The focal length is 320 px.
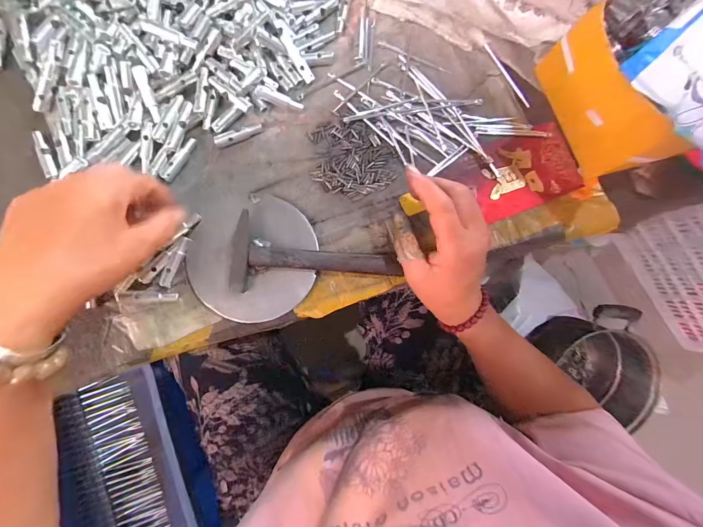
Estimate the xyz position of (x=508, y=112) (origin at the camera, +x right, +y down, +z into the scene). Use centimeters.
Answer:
(18.3, -17.6, 37.5)

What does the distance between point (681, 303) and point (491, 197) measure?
3.903 ft

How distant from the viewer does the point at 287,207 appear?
334 millimetres

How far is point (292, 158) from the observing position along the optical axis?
0.348 metres

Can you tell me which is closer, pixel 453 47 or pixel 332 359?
pixel 453 47

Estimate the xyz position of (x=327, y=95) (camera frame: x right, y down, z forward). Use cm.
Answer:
(-2.6, -18.6, 35.7)

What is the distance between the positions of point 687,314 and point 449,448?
4.229 feet

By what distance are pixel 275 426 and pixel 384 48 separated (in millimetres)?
503

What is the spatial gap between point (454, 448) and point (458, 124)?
0.337 meters

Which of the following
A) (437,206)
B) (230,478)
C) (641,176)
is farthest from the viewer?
(230,478)

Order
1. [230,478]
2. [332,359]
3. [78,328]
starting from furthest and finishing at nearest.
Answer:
[332,359] → [230,478] → [78,328]

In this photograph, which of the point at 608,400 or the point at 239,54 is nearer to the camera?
the point at 239,54

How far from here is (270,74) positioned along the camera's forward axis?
0.351 meters

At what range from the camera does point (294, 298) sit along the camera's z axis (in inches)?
12.94

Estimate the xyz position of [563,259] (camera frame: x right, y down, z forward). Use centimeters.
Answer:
(75.4, -1.3, 114.6)

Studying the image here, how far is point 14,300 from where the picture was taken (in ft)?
0.649

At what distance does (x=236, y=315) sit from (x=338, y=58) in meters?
0.305

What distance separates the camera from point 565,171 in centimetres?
37.7

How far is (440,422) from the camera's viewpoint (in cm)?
32.7

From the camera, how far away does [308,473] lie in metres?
0.304

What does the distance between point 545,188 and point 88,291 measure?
1.459 ft

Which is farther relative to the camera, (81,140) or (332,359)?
(332,359)

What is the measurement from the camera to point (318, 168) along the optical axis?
13.72 inches
